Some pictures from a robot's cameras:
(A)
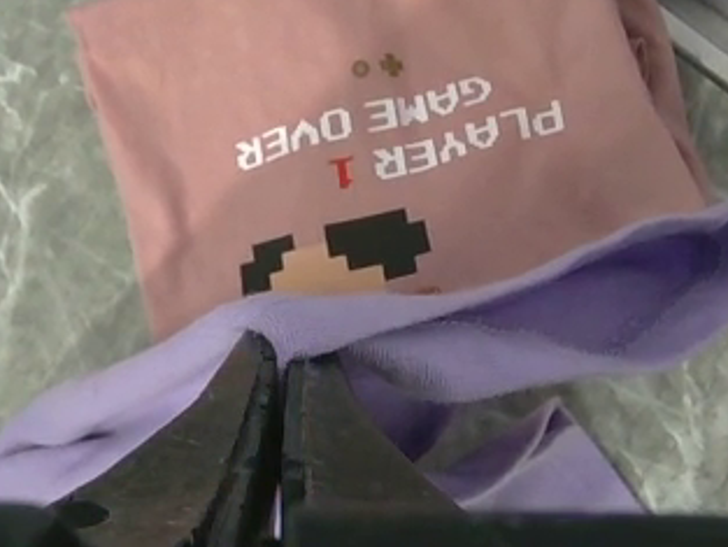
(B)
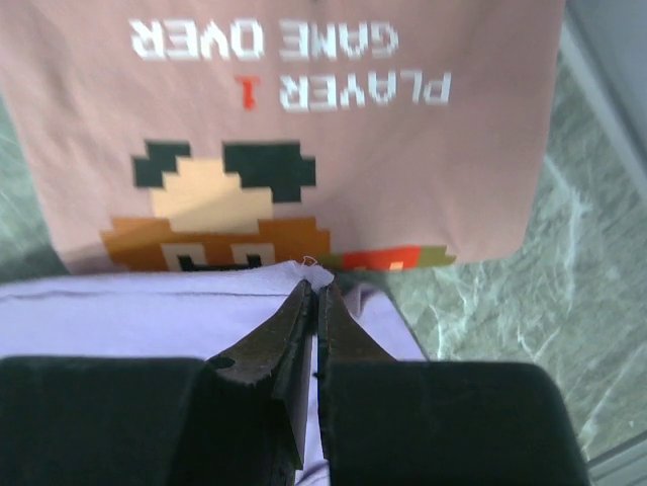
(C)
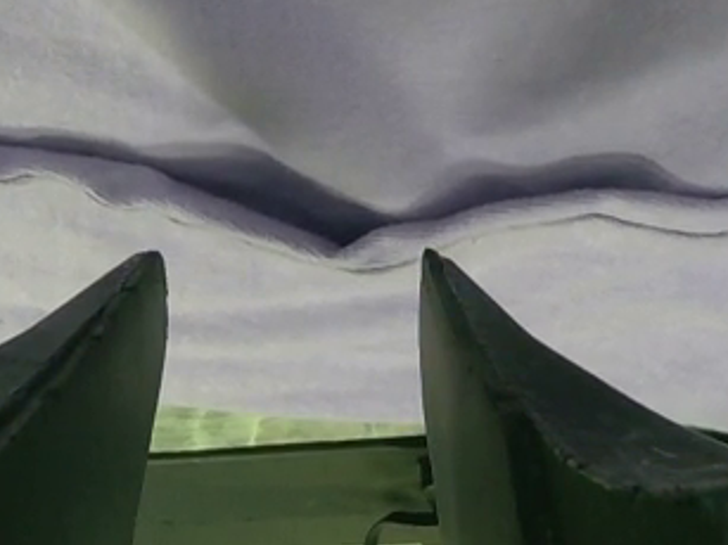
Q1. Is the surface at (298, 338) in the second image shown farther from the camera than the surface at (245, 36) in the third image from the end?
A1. No.

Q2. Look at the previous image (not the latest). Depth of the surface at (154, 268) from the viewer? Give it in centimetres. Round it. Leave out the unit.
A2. 20

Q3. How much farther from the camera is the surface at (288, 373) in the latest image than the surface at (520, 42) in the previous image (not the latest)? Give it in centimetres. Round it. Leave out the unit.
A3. 10

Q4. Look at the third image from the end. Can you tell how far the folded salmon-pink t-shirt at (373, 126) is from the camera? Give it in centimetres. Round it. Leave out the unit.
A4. 38

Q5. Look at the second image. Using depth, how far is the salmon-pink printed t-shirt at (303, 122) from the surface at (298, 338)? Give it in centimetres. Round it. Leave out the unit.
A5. 11

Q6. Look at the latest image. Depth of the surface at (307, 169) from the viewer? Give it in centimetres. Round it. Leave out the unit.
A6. 17

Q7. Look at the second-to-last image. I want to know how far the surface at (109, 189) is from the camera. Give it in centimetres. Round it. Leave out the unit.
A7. 18

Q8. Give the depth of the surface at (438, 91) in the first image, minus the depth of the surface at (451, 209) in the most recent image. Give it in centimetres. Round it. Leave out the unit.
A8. 20

